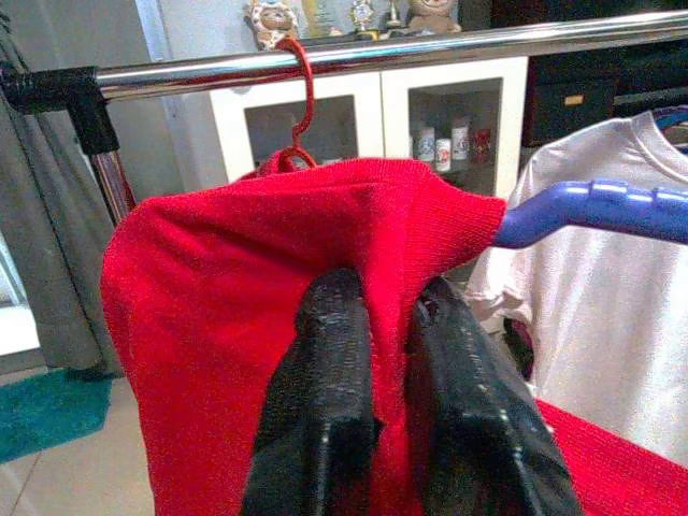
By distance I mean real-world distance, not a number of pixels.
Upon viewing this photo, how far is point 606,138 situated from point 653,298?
0.184 meters

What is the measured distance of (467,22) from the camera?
47.79 inches

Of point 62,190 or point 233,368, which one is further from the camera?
point 62,190

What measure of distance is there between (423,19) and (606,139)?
0.833m

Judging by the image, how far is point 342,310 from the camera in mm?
68

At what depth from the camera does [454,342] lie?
6.4cm

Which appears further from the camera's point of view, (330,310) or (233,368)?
(233,368)

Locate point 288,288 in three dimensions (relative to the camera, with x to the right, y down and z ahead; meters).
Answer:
(-0.014, 0.007, 0.106)

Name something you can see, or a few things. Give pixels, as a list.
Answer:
- red hanger (310, 90)

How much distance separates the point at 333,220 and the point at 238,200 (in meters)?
0.026

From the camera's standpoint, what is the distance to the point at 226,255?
10.8 cm

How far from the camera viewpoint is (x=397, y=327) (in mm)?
72

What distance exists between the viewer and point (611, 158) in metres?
0.463

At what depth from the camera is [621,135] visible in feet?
1.474

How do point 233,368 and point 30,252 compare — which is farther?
point 30,252

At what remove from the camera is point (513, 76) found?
100.2 centimetres

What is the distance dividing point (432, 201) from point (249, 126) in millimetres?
927

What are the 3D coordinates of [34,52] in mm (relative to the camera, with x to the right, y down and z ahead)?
(-764, -502, 1064)
